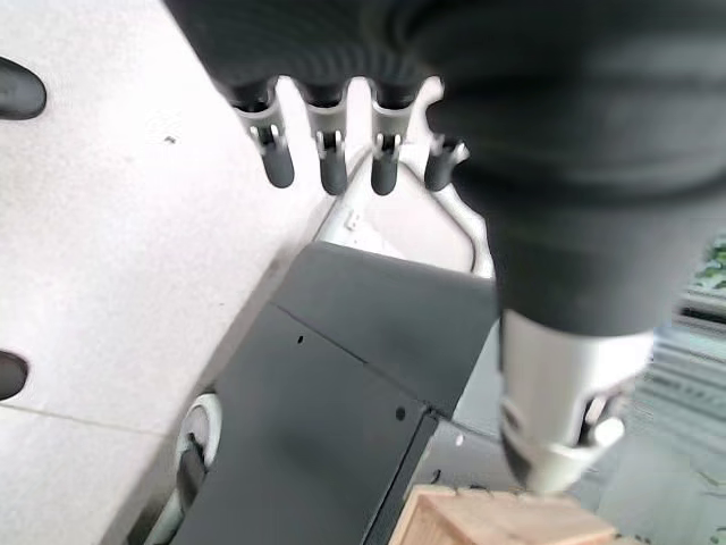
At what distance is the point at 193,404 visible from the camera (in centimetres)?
49.5

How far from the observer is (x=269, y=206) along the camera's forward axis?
0.538 metres

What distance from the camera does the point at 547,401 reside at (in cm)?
7.3

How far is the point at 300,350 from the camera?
40.4 cm

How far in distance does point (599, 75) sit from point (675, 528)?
4.943ft

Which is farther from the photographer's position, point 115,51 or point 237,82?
point 115,51

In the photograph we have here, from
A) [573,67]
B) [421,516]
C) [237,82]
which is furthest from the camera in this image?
[421,516]

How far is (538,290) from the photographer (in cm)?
6.1

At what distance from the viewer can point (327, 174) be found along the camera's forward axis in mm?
191

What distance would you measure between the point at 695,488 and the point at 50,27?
1710 millimetres

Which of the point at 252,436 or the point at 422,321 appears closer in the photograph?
the point at 422,321

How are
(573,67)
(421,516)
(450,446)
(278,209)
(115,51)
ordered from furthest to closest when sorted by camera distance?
(278,209) > (115,51) > (450,446) > (421,516) > (573,67)

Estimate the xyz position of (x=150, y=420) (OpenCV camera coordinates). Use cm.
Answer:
(-30.3, 17.4, 48.8)

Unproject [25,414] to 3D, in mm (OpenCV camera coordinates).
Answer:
(-406, 143, 414)

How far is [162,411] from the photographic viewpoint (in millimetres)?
496

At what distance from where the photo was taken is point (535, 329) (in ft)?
0.217

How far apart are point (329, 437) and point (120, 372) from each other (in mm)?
324

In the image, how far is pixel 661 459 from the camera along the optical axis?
3.718 ft

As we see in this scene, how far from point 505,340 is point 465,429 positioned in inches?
8.98

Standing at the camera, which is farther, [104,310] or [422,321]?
[104,310]

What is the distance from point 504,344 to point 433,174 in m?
0.106

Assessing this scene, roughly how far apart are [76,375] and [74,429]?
0.230 ft

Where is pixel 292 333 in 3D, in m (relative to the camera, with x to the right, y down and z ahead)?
(-0.096, 0.048, 0.430)
